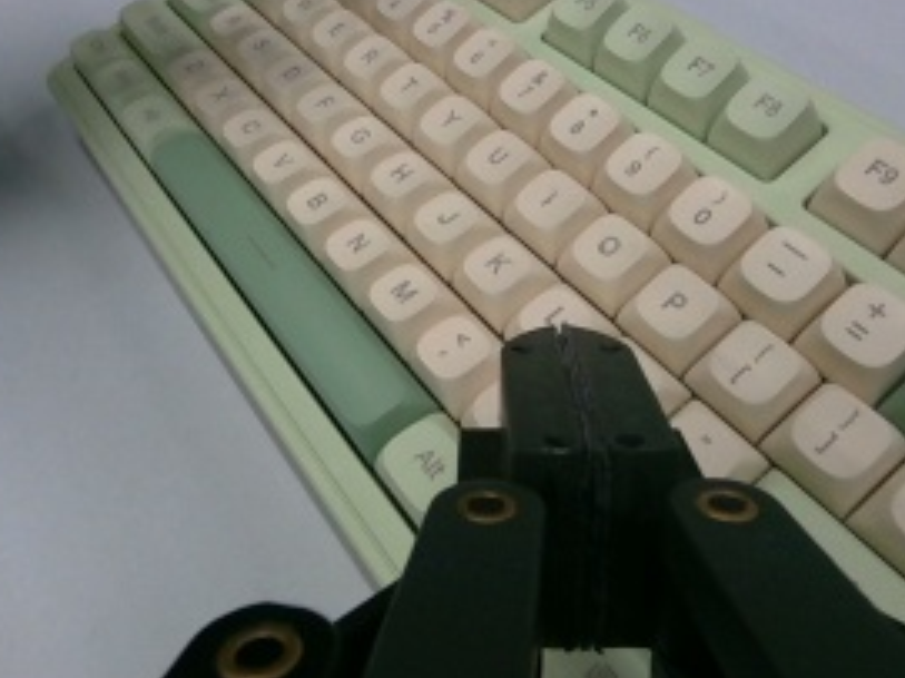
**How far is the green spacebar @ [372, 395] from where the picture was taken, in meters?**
0.147 m.

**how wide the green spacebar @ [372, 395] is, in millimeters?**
18 mm.

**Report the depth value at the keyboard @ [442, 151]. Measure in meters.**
0.177 m.

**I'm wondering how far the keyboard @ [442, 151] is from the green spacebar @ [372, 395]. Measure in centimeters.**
6.6 cm.

